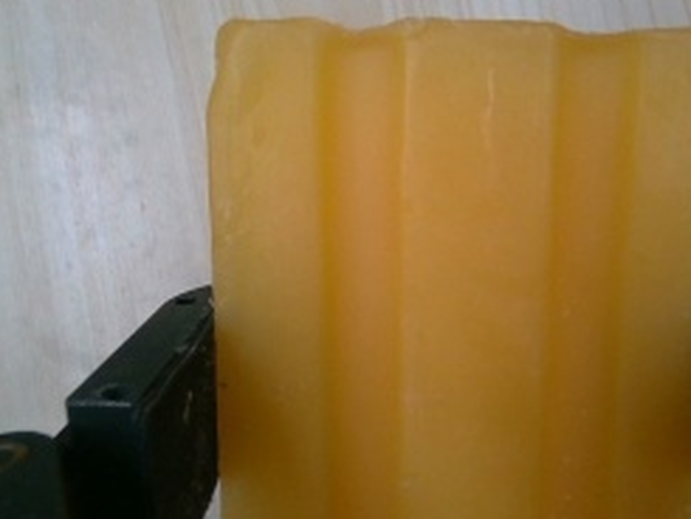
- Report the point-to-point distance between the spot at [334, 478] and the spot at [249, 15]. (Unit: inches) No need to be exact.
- Around 7 inches.
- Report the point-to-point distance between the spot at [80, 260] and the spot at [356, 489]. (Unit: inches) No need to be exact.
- Around 6 inches.
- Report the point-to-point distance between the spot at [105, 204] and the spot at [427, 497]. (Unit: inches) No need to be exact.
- Around 7 inches.
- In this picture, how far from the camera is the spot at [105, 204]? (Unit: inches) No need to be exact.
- Around 8 inches.
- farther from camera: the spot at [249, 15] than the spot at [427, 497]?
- Yes.
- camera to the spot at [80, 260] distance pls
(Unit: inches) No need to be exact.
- Around 8 inches.
